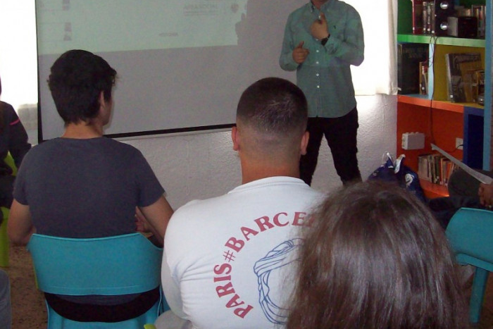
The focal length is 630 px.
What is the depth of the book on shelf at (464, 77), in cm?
428.1
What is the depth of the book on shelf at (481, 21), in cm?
410.9
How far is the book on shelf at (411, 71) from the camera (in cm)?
470.7
